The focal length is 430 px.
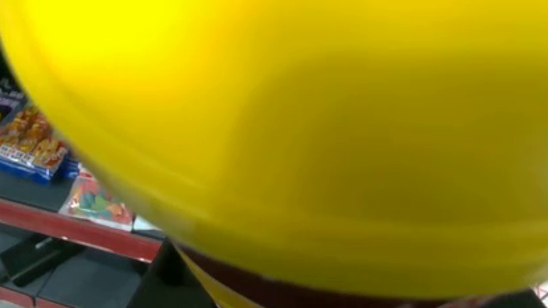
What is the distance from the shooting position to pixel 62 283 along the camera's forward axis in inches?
41.72

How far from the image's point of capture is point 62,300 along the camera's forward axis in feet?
3.400

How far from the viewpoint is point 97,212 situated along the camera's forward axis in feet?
2.289

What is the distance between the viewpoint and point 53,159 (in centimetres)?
74.4

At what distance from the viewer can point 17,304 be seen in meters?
1.069

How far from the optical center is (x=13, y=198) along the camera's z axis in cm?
72.9

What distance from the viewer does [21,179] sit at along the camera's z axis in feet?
2.457

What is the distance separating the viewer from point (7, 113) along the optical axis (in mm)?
836

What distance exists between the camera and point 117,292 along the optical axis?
103.8cm
